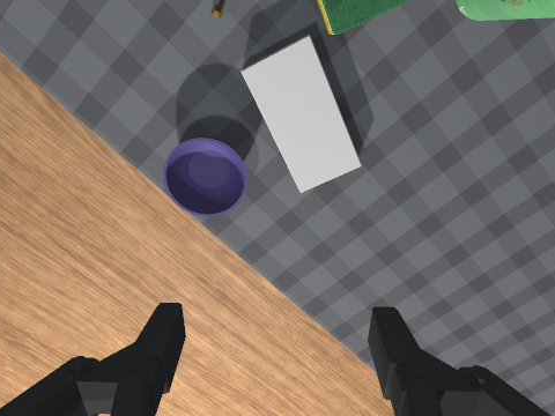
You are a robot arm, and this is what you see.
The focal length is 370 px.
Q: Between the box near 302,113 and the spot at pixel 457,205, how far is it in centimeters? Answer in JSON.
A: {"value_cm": 20.5}
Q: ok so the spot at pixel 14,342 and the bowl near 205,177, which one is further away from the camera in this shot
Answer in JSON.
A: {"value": "spot at pixel 14,342"}
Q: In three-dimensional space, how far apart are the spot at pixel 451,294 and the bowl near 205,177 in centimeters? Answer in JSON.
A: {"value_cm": 33.1}
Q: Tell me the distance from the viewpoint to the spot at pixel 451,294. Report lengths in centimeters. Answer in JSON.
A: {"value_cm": 46.3}
